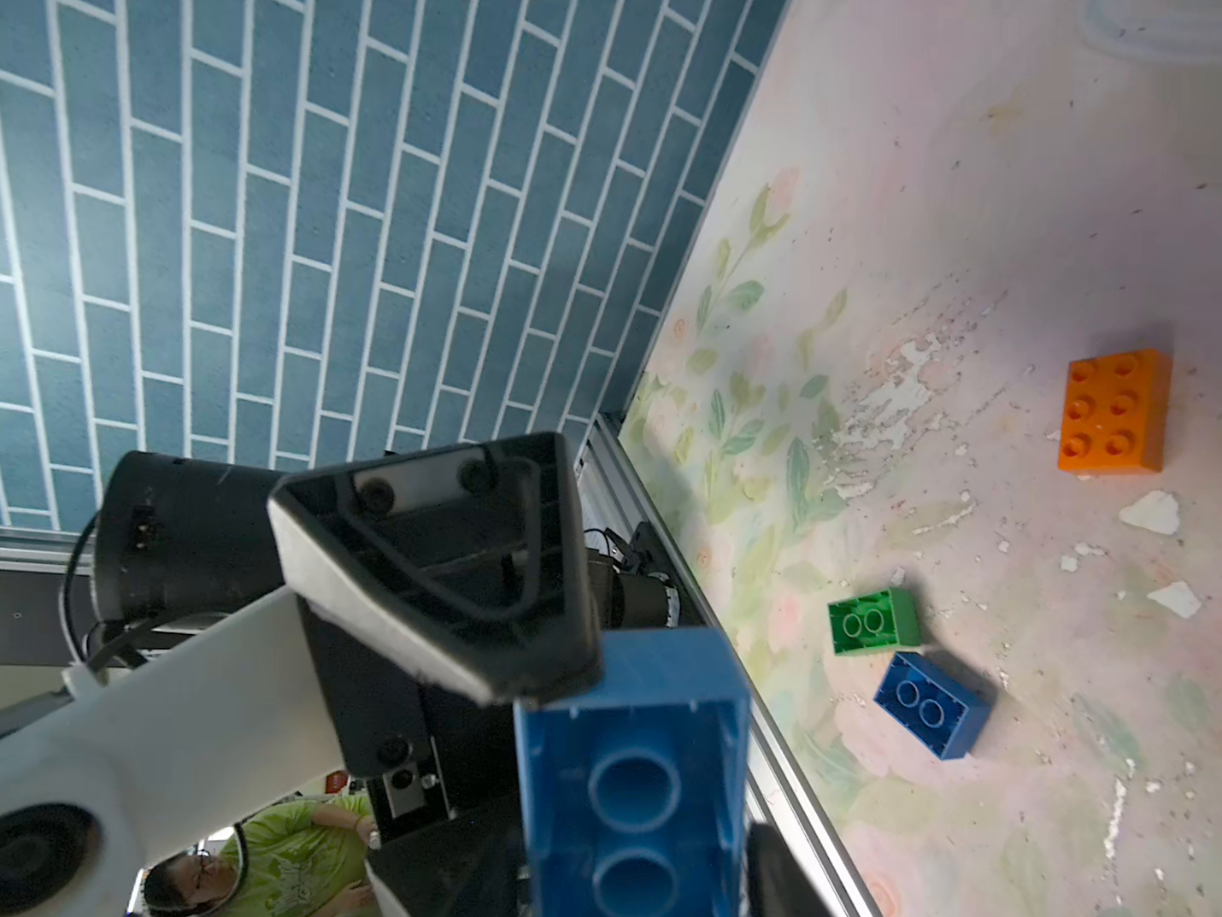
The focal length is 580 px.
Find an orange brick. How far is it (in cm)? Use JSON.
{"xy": [1115, 411], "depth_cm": 25.4}
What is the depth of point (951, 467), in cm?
33.7
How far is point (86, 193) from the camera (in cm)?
49.3
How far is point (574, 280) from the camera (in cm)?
65.0
